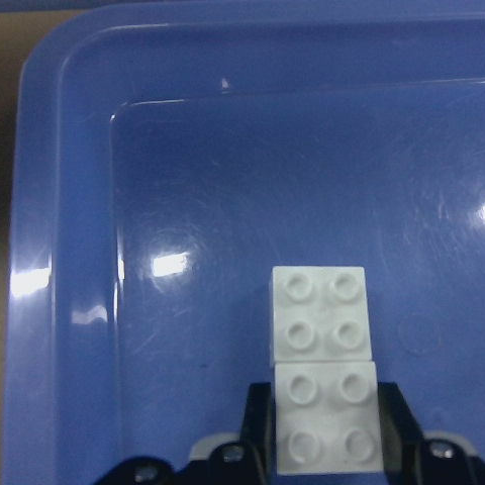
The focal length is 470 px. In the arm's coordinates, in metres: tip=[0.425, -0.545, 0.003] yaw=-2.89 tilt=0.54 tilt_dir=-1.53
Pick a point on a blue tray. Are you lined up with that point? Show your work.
Blue tray: pixel (207, 146)
Spot straight below the gripper: (323, 411)
Offset right in the picture ~ -0.045 m
Offset up in the picture ~ 0.106 m
Picture right, in the arm's axes = (cos(yaw), sin(yaw)) = (cos(-2.89), sin(-2.89)) = (-0.969, -0.249)
Picture up, in the arm's axes = (-sin(yaw), cos(yaw)) = (0.249, -0.969)
Move = offset right * picture right + offset up * picture up = -0.045 * (-0.969, -0.249) + 0.106 * (0.249, -0.969) = (0.070, -0.092) m
Goal = tip + move = (0.425, -0.545) + (0.070, -0.092) = (0.495, -0.637) m
Distance to move = sqrt(0.070**2 + (-0.092)**2) = 0.116 m
Lined up (within 0.02 m)? 0.116 >= 0.02, so no
